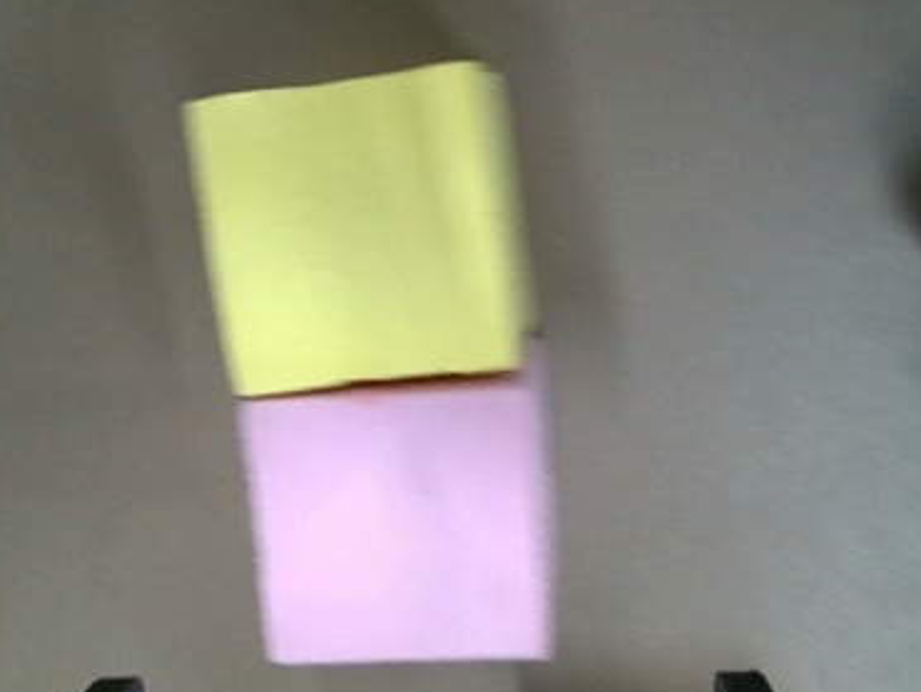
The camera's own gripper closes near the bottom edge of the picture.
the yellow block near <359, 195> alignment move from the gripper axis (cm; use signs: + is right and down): (-1.6, -8.4)
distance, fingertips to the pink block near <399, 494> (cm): 4.6
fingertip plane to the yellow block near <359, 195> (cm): 3.8
